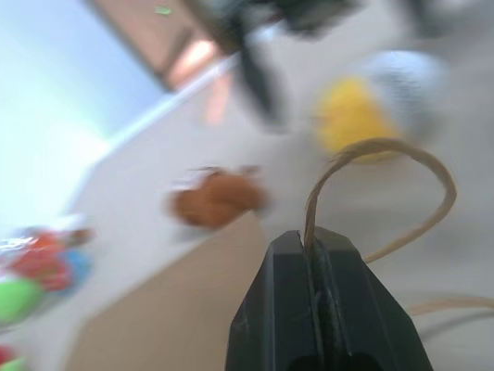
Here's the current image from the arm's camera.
To grasp the yellow-and-white egg plush at (386, 97), the gripper must open about 6 centimeters.
Measured along its longest side, the yellow-and-white egg plush at (386, 97) is about 9 centimeters.
Along the camera's viewing axis, the yellow-and-white egg plush at (386, 97) is 25 centimeters out.
